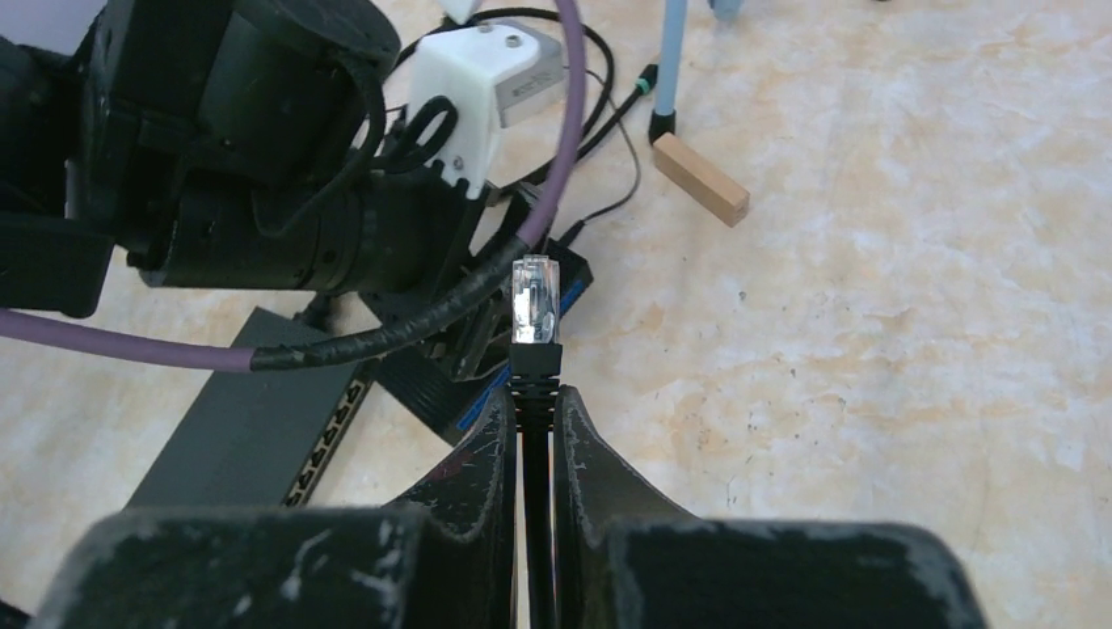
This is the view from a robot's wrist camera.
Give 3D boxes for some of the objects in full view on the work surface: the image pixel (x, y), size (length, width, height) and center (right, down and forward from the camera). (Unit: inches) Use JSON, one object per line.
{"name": "wooden block", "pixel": [721, 195], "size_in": [3.0, 0.7, 1.0], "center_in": [3.8, -3.4, 14.9]}

